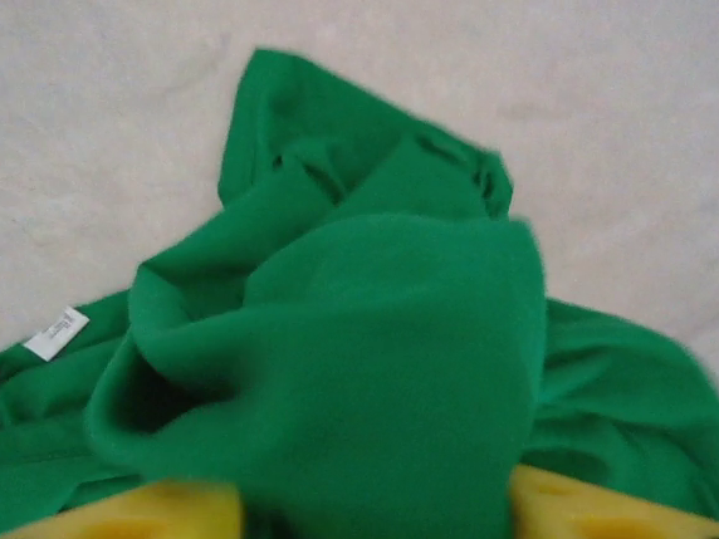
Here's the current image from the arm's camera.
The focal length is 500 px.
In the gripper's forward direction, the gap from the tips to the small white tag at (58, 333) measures 13.7 cm.
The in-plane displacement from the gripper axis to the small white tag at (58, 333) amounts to 14.5 cm left and 4.4 cm down.
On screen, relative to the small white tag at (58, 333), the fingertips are lower.
